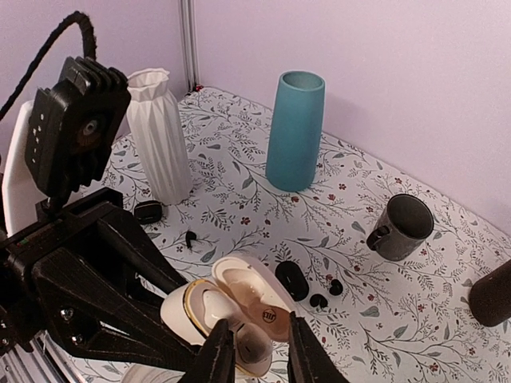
Sliding the flowered cloth at pixel (447,319) over to the teal vase would move it in the image in this vertical direction: up.
Horizontally in the image, the flowered cloth at pixel (447,319) is, relative to the black oval case at pixel (291,279), to the right.
The side of the image the teal vase must move toward to reach the flowered cloth at pixel (447,319) is the right.
The answer for where the teal vase is vertically in the image relative to the black oval case at pixel (291,279) is up.
